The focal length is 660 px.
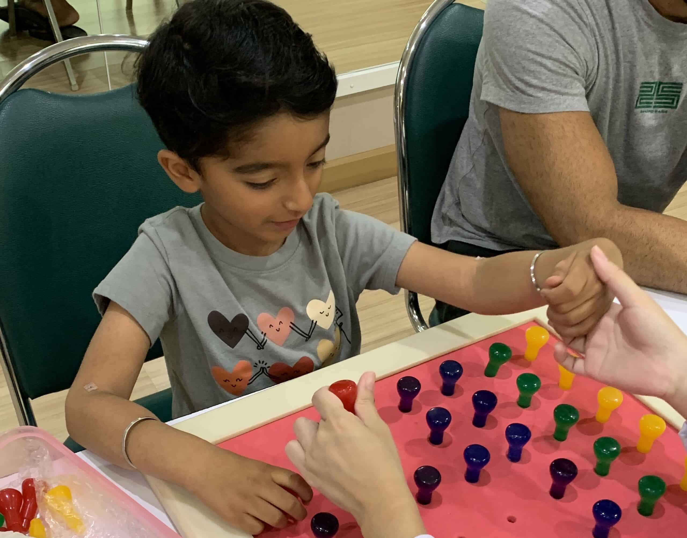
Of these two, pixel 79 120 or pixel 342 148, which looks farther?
pixel 342 148

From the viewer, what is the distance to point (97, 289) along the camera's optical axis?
2.70 feet

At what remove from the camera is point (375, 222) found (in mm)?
1011

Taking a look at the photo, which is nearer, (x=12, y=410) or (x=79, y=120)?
(x=79, y=120)

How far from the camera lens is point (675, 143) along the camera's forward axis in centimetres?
116

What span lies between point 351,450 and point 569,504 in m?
0.24

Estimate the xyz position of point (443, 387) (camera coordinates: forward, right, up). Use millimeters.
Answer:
(791, 120, -143)

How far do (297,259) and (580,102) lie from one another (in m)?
0.51

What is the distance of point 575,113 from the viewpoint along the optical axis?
1.02 metres

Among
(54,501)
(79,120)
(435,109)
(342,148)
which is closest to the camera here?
(54,501)

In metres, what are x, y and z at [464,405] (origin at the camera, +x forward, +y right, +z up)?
(0.78, 0.14, -0.16)

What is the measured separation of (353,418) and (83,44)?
746mm

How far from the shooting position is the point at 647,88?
1089mm

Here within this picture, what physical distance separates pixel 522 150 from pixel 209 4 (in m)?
0.54

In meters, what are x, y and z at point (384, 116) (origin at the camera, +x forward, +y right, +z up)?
(2.90, 0.18, 0.67)

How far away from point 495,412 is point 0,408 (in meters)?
1.53

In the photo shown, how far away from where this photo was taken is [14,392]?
103 centimetres

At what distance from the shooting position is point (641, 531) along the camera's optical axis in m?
0.64

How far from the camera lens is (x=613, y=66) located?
1.07 metres

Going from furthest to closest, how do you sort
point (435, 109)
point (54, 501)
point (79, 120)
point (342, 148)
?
point (342, 148), point (435, 109), point (79, 120), point (54, 501)

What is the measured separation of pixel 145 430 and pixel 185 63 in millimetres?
414

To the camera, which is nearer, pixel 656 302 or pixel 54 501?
pixel 54 501

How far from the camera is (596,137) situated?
102 cm
